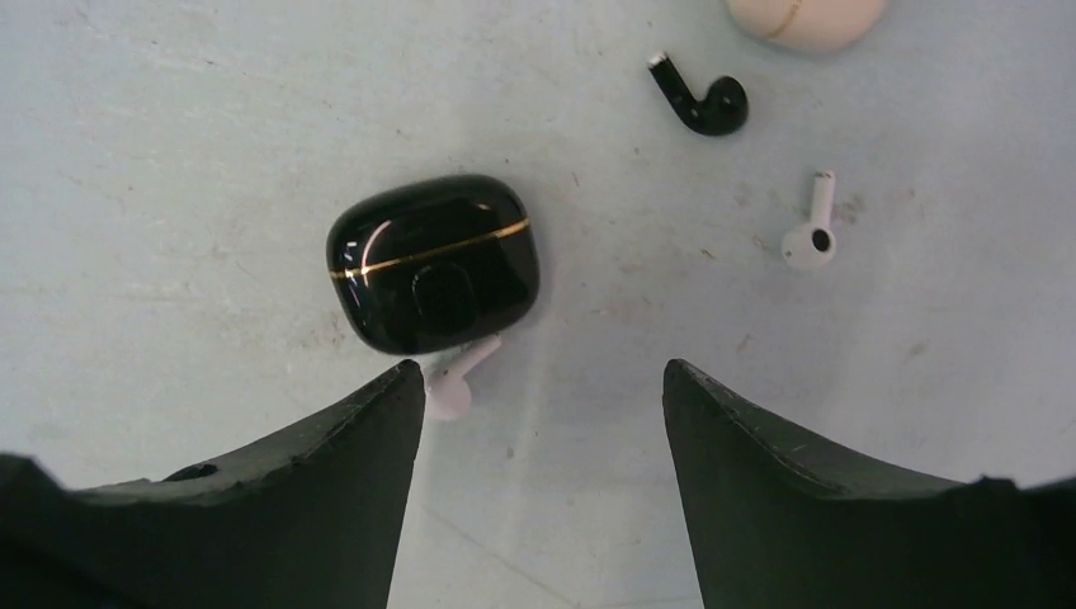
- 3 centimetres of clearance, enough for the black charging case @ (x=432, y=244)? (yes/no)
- no
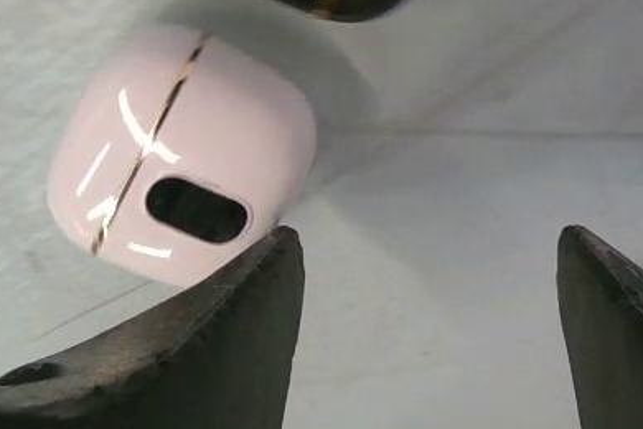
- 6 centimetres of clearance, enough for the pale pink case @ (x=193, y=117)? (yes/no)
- yes
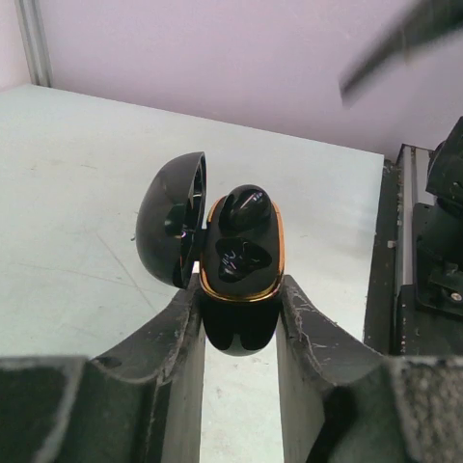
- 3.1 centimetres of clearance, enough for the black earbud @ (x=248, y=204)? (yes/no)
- yes
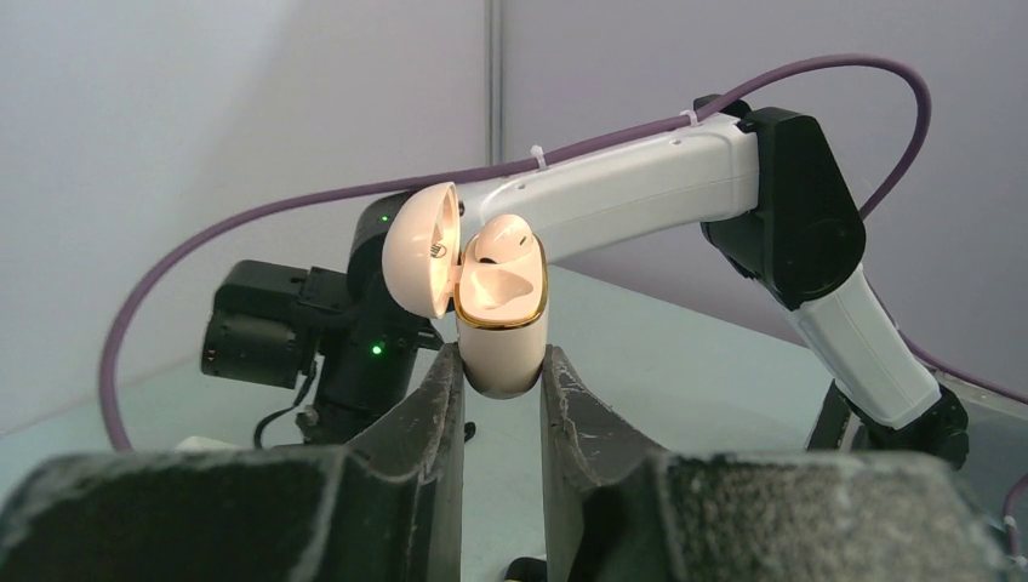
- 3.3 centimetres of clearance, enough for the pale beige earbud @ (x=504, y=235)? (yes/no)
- yes
